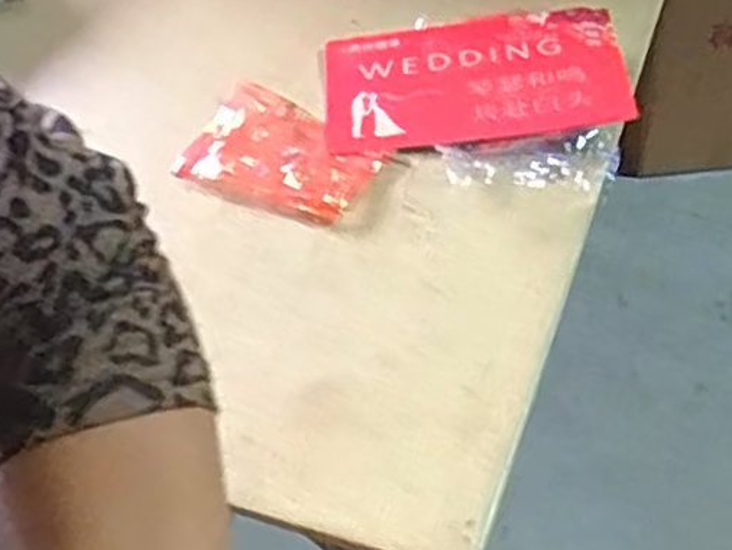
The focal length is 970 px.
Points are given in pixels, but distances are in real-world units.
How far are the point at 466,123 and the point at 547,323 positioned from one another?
0.28 m

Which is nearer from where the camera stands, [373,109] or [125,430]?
[125,430]

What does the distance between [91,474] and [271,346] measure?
0.49 m

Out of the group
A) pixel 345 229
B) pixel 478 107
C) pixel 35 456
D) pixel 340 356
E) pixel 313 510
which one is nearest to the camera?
pixel 35 456

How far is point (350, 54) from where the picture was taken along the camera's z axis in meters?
1.11

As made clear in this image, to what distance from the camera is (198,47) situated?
1.17 m

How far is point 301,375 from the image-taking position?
80.7cm

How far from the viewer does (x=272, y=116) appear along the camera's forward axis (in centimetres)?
102.7

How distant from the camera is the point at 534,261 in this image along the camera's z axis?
886mm

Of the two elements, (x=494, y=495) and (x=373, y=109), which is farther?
(x=373, y=109)

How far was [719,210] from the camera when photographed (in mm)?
1939

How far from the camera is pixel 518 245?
2.955 feet

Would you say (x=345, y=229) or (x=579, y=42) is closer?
(x=345, y=229)

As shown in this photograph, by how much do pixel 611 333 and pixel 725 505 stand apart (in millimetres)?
377

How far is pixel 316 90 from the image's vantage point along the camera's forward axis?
1103 mm

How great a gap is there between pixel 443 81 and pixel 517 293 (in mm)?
305

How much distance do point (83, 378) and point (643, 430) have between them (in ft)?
4.51

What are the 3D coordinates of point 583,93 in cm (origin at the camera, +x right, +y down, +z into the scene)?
(22.8, -19.0, 100.5)

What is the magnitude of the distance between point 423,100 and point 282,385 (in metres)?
0.40

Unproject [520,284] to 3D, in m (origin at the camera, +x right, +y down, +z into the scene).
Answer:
(0.139, 0.008, 0.866)

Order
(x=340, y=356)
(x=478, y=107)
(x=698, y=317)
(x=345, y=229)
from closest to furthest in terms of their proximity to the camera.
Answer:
(x=340, y=356)
(x=345, y=229)
(x=478, y=107)
(x=698, y=317)

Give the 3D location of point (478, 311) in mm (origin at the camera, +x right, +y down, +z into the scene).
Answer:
(99, 33, 849)

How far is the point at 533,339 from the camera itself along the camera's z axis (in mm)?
826
